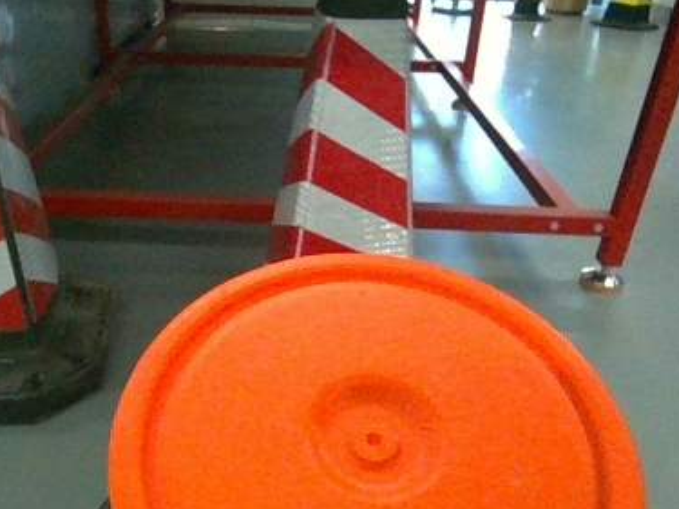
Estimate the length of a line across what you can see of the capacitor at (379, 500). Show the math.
Actual span: about 4.7 cm
Edges: (109, 500), (645, 500)
Span in the image = 645 - 109 = 536 px
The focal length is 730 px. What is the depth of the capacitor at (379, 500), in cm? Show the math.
Distance from the camera = focal length * actual span / span in the image = 730 * 4.7 / 536 = 6.4 cm
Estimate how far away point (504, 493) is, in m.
0.064
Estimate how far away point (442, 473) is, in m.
0.065
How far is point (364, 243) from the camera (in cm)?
101.0
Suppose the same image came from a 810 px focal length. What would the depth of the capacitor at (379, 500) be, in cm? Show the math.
Distance from the camera = focal length * actual span / span in the image = 810 * 4.7 / 536 = 7.1 cm
